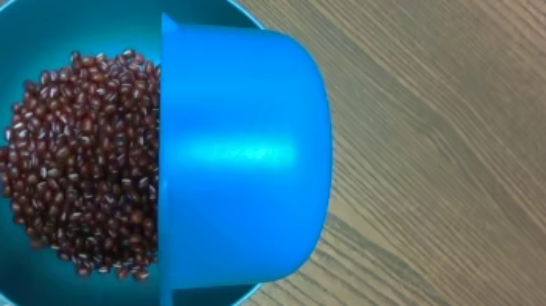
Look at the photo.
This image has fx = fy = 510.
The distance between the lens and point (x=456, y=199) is 391 millimeters.
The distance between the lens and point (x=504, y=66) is 418 millimeters.
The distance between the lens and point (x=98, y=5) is 238 millimeters.
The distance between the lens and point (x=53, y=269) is 243 millimeters.
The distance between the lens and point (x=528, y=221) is 410 millimeters.
